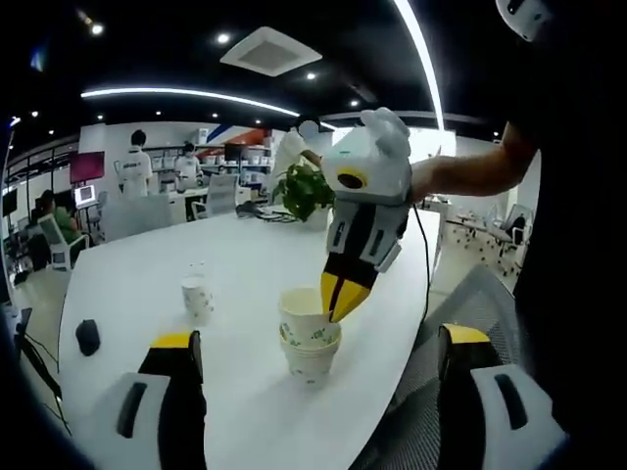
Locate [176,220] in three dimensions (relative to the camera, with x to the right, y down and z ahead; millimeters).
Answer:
(-2006, -190, 2460)

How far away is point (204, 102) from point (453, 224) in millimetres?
6975

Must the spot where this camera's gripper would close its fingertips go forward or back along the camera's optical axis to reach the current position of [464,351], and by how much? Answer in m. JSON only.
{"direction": "back", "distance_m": 0.059}

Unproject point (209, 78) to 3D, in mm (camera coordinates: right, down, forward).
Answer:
(-2061, -2946, 2698)

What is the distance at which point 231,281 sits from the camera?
498mm

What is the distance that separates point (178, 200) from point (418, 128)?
595.7 cm

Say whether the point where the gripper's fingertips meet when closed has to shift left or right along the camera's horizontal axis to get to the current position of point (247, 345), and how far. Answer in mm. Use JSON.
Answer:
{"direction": "left", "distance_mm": 118}

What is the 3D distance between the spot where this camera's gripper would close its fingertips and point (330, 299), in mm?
78

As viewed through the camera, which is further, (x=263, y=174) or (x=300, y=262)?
(x=263, y=174)

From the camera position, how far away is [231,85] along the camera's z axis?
321.9cm

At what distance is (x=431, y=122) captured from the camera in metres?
4.471

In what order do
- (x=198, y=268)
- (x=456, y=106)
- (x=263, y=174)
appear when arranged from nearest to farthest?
(x=198, y=268)
(x=456, y=106)
(x=263, y=174)

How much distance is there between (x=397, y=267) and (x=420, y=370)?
36.7 centimetres

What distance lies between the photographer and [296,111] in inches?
187.24

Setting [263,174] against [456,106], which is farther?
[263,174]

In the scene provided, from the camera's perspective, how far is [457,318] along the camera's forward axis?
29.0 centimetres

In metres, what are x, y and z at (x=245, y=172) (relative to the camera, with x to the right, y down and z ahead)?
(-1.965, -1.664, 5.228)

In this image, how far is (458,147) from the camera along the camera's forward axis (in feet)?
14.277

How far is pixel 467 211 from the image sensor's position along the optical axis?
14.124ft

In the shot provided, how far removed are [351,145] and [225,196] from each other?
258.5 centimetres

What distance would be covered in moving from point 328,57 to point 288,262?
3536 mm

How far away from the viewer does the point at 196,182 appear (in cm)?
353.2

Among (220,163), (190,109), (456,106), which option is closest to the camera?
(456,106)

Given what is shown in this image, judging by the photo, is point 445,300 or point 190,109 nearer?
point 445,300

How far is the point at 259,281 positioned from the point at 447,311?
0.443 m

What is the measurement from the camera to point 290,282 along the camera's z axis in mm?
518

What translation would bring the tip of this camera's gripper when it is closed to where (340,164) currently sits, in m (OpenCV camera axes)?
(0.021, -0.107, 0.039)
